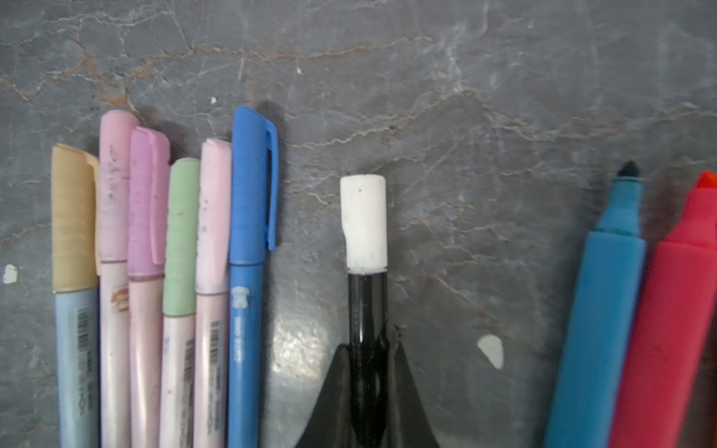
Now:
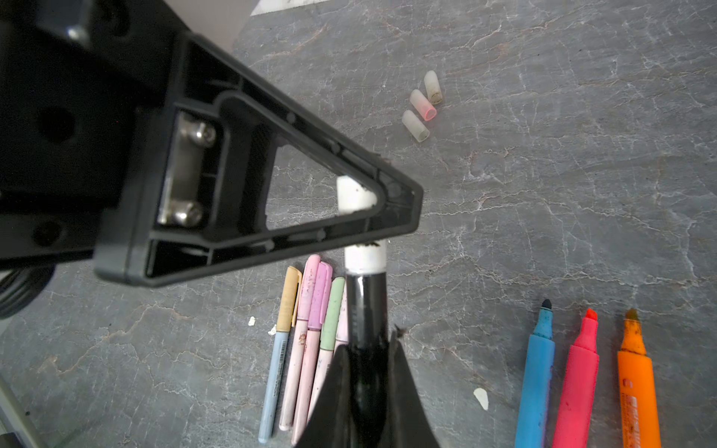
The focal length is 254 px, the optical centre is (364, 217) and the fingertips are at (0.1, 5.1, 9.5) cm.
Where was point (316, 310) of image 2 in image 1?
[141, 237]
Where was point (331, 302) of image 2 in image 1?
[172, 216]
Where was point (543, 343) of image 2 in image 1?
[622, 245]
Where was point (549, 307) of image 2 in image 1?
[636, 175]
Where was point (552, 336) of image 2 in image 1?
[639, 230]
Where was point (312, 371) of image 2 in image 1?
[154, 361]
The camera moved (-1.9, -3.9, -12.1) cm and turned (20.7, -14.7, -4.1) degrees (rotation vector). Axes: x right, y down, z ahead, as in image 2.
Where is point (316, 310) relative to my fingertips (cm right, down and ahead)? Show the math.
In image 1: (141, 237)
Lens distortion: small
Corrected for the turn = (141, 237) rotated by (-20.7, 14.7, 4.1) degrees = (221, 311)
Parallax in x = 221 - 316 = -95 px
Pixels from centre = 221 - 364 = -143 px
Depth = (focal length · move right - pixels from centre · move ahead) / parallax = (254 · (-1.9) - (-143) · (-12.1)) / (-95) = (-482.6 - 1730.3) / (-95) = -2212.9 / (-95) = 23.3 cm
Right of the camera ≈ -4.4 cm
Down from the camera ≈ 7.9 cm
Offset = (right, down, depth) - fingertips = (-4.4, 7.9, 23.3) - (0.1, 5.1, 9.5) = (-4.5, 2.8, 13.8) cm
If I closed now, would that point be between the fingertips? no
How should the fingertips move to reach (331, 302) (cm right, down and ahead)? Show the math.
In image 1: (172, 216)
Lens distortion: small
Corrected for the turn = (172, 216) rotated by (-20.7, 14.7, 4.1) degrees = (250, 295)
Parallax in x = 250 - 331 = -81 px
Pixels from centre = 250 - 364 = -114 px
Depth = (focal length · move right - pixels from centre · move ahead) / parallax = (254 · (-1.9) - (-114) · (-12.1)) / (-81) = (-482.6 - 1379.4) / (-81) = -1862 / (-81) = 23.0 cm
Right of the camera ≈ -3.0 cm
Down from the camera ≈ 7.2 cm
Offset = (right, down, depth) - fingertips = (-3.0, 7.2, 23.0) - (0.1, 5.1, 9.5) = (-3.1, 2.1, 13.5) cm
If I closed now, would that point be between the fingertips? no
